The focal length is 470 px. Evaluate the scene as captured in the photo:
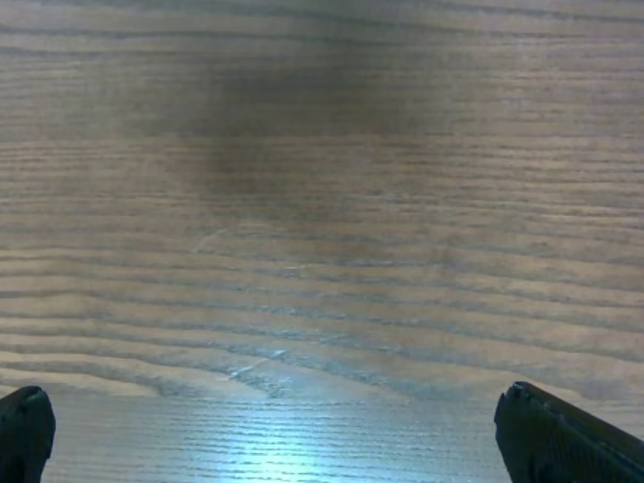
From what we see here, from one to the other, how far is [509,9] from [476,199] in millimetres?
107

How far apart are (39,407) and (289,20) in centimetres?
23.9

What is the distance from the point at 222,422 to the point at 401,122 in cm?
18.9

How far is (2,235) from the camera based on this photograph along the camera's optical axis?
247 mm

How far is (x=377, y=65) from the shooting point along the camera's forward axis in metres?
0.26

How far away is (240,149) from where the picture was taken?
0.26 metres

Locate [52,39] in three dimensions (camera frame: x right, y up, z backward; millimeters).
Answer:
(-158, 119, -257)

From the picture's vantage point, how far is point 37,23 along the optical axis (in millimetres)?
257

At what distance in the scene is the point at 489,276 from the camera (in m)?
0.25

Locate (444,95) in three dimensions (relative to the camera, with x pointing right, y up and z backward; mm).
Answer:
(66, 80, -260)

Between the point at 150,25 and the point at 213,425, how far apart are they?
0.23 m

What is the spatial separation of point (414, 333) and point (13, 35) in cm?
28.7

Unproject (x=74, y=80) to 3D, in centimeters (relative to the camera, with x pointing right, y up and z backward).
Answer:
(-14.3, 9.3, -25.5)

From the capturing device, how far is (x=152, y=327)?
0.806 feet

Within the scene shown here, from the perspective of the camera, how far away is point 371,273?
25.2 centimetres

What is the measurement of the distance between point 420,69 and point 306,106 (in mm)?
66

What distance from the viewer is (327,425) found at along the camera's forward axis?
245 mm

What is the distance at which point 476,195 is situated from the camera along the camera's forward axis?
257mm
